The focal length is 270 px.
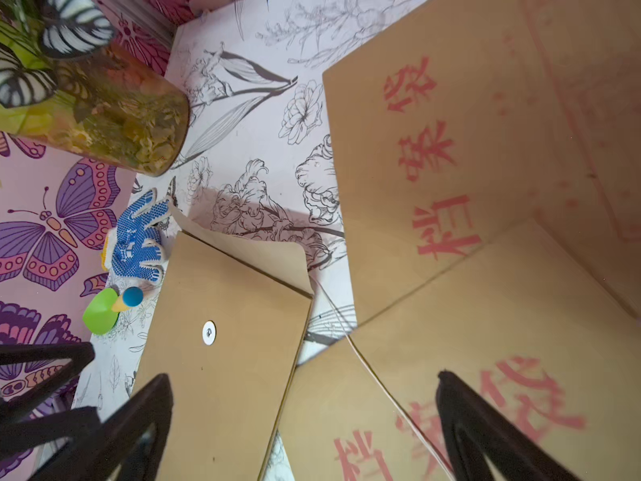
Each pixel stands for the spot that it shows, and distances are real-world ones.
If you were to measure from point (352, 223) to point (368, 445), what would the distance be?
0.510 feet

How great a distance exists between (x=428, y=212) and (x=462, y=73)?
0.099m

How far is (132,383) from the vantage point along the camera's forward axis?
376 millimetres

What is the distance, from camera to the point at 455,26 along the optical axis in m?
0.212

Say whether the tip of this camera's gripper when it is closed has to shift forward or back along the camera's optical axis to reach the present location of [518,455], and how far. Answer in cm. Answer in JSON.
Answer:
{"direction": "back", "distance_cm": 3.0}

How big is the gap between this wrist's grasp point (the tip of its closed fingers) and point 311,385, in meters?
0.149

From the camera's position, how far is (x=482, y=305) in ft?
0.584

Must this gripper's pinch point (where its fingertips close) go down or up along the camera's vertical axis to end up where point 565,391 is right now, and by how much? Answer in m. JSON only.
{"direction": "down", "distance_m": 0.026}

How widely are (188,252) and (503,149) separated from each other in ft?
1.124

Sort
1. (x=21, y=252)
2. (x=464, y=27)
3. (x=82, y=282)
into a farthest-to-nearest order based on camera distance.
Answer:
(x=82, y=282) > (x=21, y=252) > (x=464, y=27)

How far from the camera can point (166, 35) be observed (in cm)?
51.5

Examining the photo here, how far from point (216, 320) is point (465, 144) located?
28.5cm

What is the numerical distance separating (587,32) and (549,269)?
13.5 cm

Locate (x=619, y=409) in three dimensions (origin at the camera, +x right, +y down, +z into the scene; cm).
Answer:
(14.6, 7.7, 14.5)

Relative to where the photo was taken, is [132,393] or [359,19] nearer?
[359,19]

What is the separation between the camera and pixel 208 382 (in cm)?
29.2

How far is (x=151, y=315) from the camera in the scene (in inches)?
14.90

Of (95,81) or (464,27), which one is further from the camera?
(95,81)

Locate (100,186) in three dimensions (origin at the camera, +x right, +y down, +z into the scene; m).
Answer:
(-0.435, -0.099, 0.504)

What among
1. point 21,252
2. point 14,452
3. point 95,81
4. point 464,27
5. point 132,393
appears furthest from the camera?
point 21,252

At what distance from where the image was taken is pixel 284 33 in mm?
319

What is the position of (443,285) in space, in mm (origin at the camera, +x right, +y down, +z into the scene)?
(83, 28, 191)

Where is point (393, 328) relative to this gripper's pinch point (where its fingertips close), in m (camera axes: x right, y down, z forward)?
(0.058, 0.011, 0.107)

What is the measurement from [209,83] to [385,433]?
0.450 metres

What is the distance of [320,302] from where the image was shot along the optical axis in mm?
239

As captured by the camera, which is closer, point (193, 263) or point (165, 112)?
point (193, 263)

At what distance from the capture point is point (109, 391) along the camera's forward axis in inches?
15.99
